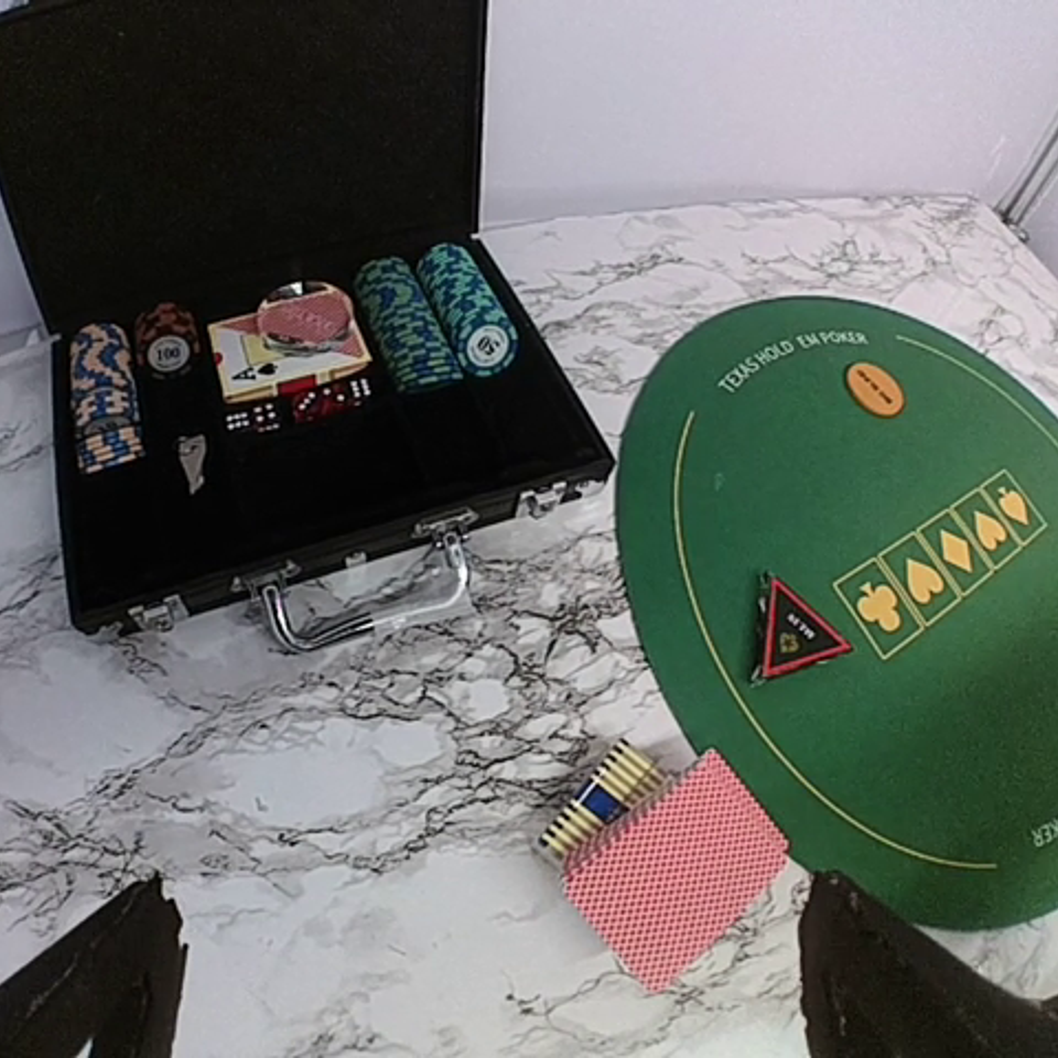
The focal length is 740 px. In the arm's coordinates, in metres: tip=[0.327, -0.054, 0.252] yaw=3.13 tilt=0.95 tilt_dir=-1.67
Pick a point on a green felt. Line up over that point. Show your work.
Green felt: at (959, 765)
Spot straight below the gripper: (430, 930)
Offset right in the image ≈ 0.305 m
Offset up in the image ≈ 0.063 m
Image right, in the arm's axes = (cos(yaw), sin(yaw)) = (cos(3.13), sin(3.13)) = (-1.000, 0.012)
Image up, in the arm's axes = (-sin(yaw), cos(yaw)) = (-0.012, -1.000)
Move = offset right × image right + offset up × image up = 0.305 × (-1.000, 0.012) + 0.063 × (-0.012, -1.000) = (-0.306, -0.059) m
New position = tip + move = (0.327, -0.054) + (-0.306, -0.059) = (0.021, -0.113) m
Length of the move = √((-0.306)² + (-0.059)²) = 0.312 m
Lined up to begin with (within 0.02 m)? 0.312 ≥ 0.02, so no
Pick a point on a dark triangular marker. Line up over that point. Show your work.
Dark triangular marker: at (799, 638)
Spot straight below the gripper: (430, 930)
Offset right in the image ≈ 0.200 m
Offset up in the image ≈ 0.142 m
Image right, in the arm's axes = (cos(yaw), sin(yaw)) = (cos(3.13), sin(3.13)) = (-1.000, 0.012)
Image up, in the arm's axes = (-sin(yaw), cos(yaw)) = (-0.012, -1.000)
Move = offset right × image right + offset up × image up = 0.200 × (-1.000, 0.012) + 0.142 × (-0.012, -1.000) = (-0.202, -0.140) m
New position = tip + move = (0.327, -0.054) + (-0.202, -0.140) = (0.125, -0.194) m
Length of the move = √((-0.202)² + (-0.140)²) = 0.246 m
Lined up to begin with (within 0.02 m)? 0.246 ≥ 0.02, so no
